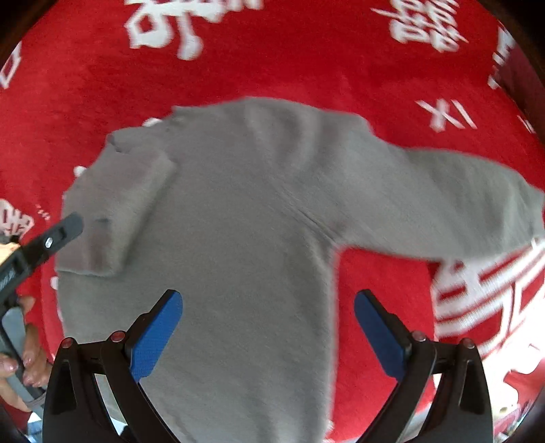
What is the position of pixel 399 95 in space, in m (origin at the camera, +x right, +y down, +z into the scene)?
(0.194, -0.202, 0.214)

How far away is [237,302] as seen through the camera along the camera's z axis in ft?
0.545

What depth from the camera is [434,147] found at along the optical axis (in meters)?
0.184

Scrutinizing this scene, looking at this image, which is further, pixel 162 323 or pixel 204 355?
pixel 204 355

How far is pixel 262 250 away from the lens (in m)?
0.173

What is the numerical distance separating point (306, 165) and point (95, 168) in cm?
34.1

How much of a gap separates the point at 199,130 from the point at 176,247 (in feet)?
0.472

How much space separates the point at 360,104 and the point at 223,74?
0.612 feet

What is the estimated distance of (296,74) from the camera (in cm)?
22.8

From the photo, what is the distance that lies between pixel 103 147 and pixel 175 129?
160 millimetres

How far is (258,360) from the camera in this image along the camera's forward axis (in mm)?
152

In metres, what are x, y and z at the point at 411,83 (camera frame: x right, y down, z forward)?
(0.230, -0.238, 0.209)

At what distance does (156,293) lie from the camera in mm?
180

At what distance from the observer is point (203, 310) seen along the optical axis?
0.169 meters

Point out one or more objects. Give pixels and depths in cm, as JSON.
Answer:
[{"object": "red cloth", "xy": [273, 61], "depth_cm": 21.1}]

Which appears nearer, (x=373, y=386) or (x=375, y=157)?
(x=373, y=386)

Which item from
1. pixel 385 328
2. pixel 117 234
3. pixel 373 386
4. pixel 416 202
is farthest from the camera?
pixel 117 234

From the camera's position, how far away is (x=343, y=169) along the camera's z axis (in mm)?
181
